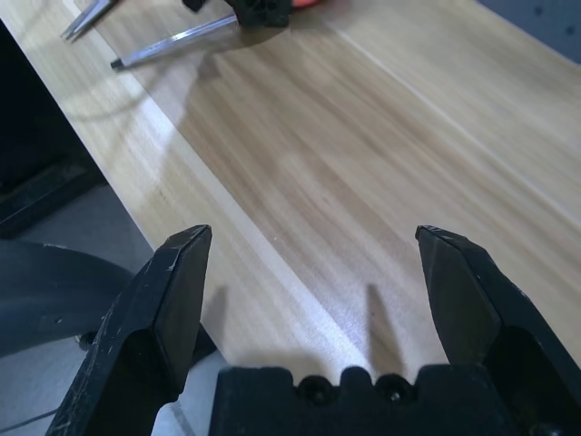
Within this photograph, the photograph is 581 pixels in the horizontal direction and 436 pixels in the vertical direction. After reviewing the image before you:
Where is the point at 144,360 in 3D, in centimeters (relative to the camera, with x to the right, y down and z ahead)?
(-3.2, 3.2, 8.0)

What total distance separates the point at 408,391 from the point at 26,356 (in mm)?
951

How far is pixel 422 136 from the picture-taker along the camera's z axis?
21.5cm

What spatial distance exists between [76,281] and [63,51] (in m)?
0.191

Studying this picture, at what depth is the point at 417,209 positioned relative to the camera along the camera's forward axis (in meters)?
0.195

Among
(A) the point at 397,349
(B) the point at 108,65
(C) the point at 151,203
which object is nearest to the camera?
(A) the point at 397,349

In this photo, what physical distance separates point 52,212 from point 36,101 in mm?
257

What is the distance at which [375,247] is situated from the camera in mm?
187

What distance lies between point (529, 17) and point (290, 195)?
0.206 metres

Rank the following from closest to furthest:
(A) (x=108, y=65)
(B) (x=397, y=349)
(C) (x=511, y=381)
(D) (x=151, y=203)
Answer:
(C) (x=511, y=381), (B) (x=397, y=349), (D) (x=151, y=203), (A) (x=108, y=65)

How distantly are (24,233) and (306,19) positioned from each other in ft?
2.910

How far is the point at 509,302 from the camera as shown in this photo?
0.082m

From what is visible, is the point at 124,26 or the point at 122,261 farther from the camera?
the point at 122,261

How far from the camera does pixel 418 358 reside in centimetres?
16.3

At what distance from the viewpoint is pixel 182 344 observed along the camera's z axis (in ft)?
0.305

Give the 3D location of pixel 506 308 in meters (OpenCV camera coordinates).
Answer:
(0.050, 0.021, 0.081)

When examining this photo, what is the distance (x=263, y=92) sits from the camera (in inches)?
9.32

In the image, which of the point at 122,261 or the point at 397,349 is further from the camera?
the point at 122,261

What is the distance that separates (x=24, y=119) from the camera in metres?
0.788

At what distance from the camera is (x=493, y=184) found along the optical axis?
0.198m

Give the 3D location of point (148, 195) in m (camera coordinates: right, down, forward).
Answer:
(-0.080, -0.012, 0.207)

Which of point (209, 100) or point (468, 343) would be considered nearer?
point (468, 343)

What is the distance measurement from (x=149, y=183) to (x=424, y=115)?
6.77 inches
